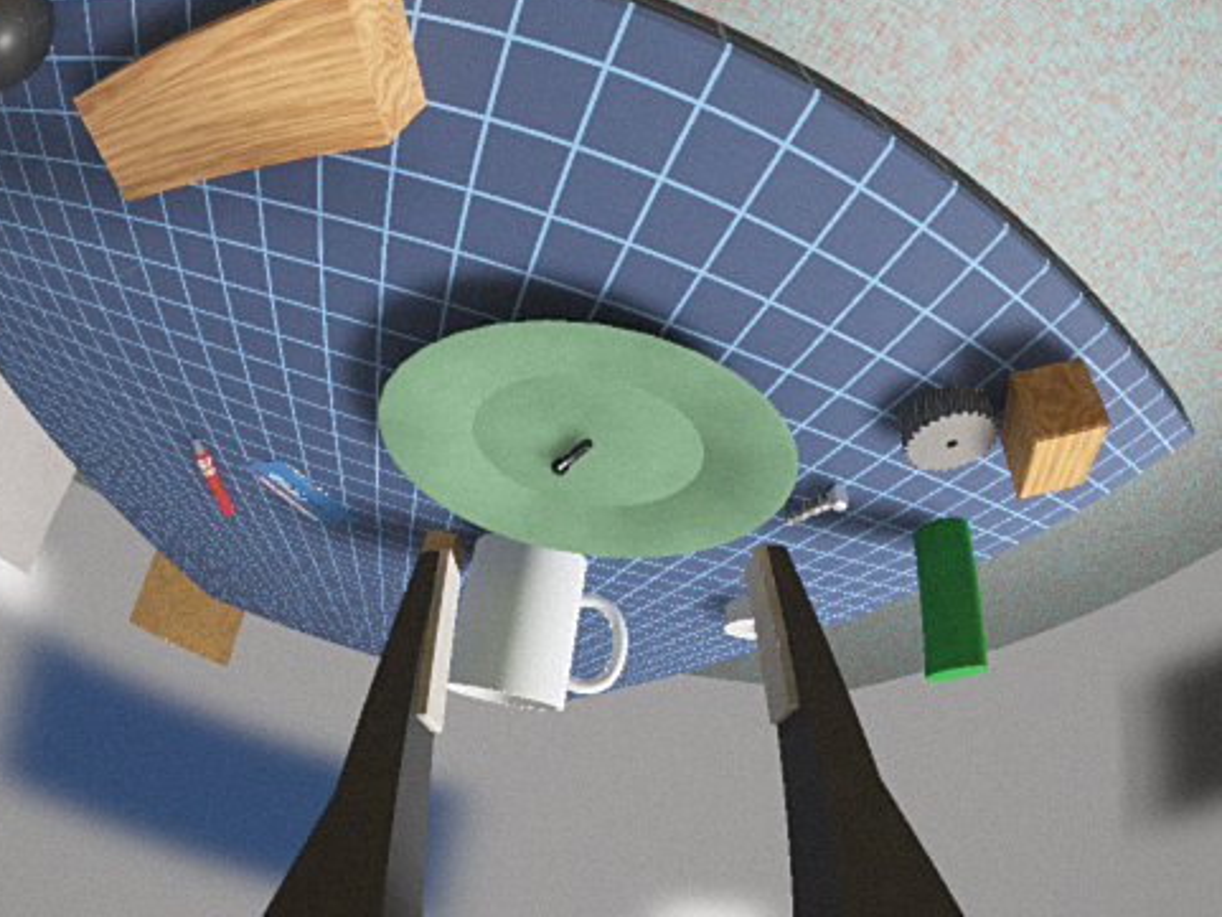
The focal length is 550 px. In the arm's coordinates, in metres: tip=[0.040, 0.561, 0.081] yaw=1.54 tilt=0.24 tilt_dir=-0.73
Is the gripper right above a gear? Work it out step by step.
Gear: at (948, 428)
Spot straight below the gripper: (640, 266)
Offset right in the image: about 0.129 m
Offset up in the image: about -0.044 m
Image right, in the arm's axes = (cos(yaw), sin(yaw)) = (cos(1.54), sin(1.54)) = (0.031, 1.000)
Image up, in the arm's axes = (-sin(yaw), cos(yaw)) = (-1.000, 0.031)
Move = offset right * image right + offset up * image up = 0.129 * (0.031, 1.000) + (-0.044) * (-1.000, 0.031) = (0.048, 0.128) m
Goal = tip + move = (0.040, 0.561) + (0.048, 0.128) = (0.088, 0.689) m
Distance to move = sqrt(0.048^2 + 0.128^2) = 0.137 m
Lined up (within 0.02 m)? 0.137 >= 0.02, so no
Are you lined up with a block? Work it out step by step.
Block: at (262, 87)
Spot straight below the gripper: (640, 266)
Offset right in the image: about -0.091 m
Offset up in the image: about 0.075 m
Image right, in the arm's axes = (cos(yaw), sin(yaw)) = (cos(1.54), sin(1.54)) = (0.031, 1.000)
Image up, in the arm's axes = (-sin(yaw), cos(yaw)) = (-1.000, 0.031)
Move = offset right * image right + offset up * image up = -0.091 * (0.031, 1.000) + 0.075 * (-1.000, 0.031) = (-0.078, -0.089) m
Goal = tip + move = (0.040, 0.561) + (-0.078, -0.089) = (-0.038, 0.472) m
Distance to move = sqrt((-0.078)^2 + (-0.089)^2) = 0.118 m
Lined up (within 0.02 m)? 0.118 >= 0.02, so no
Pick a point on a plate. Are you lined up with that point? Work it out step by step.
Plate: at (611, 392)
Spot straight below the gripper: (640, 266)
Offset right in the image: about -0.007 m
Offset up in the image: about -0.060 m
Image right, in the arm's axes = (cos(yaw), sin(yaw)) = (cos(1.54), sin(1.54)) = (0.031, 1.000)
Image up, in the arm's axes = (-sin(yaw), cos(yaw)) = (-1.000, 0.031)
Move = offset right * image right + offset up * image up = -0.007 * (0.031, 1.000) + (-0.060) * (-1.000, 0.031) = (0.060, -0.009) m
Goal = tip + move = (0.040, 0.561) + (0.060, -0.009) = (0.100, 0.552) m
Distance to move = sqrt(0.060^2 + (-0.009)^2) = 0.061 m
Lined up (within 0.02 m)? 0.061 >= 0.02, so no
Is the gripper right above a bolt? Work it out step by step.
Bolt: at (562, 461)
Spot straight below the gripper: (640, 266)
Offset right in the image: about -0.028 m
Offset up in the image: about -0.108 m
Image right, in the arm's axes = (cos(yaw), sin(yaw)) = (cos(1.54), sin(1.54)) = (0.031, 1.000)
Image up, in the arm's axes = (-sin(yaw), cos(yaw)) = (-1.000, 0.031)
Move = offset right * image right + offset up * image up = -0.028 * (0.031, 1.000) + (-0.108) * (-1.000, 0.031) = (0.107, -0.031) m
Goal = tip + move = (0.040, 0.561) + (0.107, -0.031) = (0.147, 0.530) m
Distance to move = sqrt(0.107^2 + (-0.031)^2) = 0.111 m
Lined up (within 0.02 m)? 0.111 >= 0.02, so no
